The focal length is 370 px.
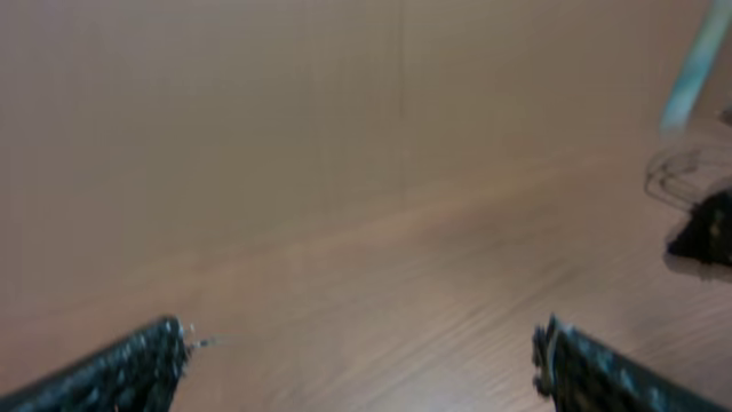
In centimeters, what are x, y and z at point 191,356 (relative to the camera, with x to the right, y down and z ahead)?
(-20.7, 17.7, 43.6)

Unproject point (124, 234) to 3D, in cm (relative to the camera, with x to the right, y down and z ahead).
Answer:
(-34.5, 3.9, 52.4)

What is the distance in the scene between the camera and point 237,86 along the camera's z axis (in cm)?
48.9

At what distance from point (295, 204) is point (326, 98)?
0.176m

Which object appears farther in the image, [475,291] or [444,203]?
[444,203]

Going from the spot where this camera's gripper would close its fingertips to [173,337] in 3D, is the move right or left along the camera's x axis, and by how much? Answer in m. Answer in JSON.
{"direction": "left", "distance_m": 0.047}

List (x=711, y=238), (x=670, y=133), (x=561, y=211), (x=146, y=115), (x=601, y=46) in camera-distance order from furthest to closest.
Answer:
1. (x=670, y=133)
2. (x=601, y=46)
3. (x=561, y=211)
4. (x=146, y=115)
5. (x=711, y=238)

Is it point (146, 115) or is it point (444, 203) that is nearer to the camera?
point (146, 115)

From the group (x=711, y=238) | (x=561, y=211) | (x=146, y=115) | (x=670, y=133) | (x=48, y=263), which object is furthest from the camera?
(x=670, y=133)

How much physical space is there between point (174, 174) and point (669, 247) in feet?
1.841

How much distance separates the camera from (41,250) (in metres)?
0.493

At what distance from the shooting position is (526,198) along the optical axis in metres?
0.656

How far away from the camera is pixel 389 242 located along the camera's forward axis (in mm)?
583

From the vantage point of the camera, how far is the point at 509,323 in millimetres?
445

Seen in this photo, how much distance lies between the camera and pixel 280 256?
0.571 m

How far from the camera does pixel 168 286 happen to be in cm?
53.3

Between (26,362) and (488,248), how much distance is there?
2.016 ft

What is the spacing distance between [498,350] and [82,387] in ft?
1.393

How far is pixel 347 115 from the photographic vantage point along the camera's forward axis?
569 mm

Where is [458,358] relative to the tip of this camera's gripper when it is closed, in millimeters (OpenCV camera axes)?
(102, 135, 316)

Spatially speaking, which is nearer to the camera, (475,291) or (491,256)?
(475,291)

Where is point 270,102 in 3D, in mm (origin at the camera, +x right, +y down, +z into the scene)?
(-134, -145, 516)

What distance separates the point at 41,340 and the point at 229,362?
25.9 centimetres

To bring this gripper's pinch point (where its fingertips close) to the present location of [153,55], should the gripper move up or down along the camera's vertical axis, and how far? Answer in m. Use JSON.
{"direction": "up", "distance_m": 0.213}

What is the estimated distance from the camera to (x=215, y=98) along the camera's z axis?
0.486 meters

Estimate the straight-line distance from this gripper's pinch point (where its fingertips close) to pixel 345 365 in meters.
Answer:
0.350

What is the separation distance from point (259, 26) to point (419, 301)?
1.327 ft
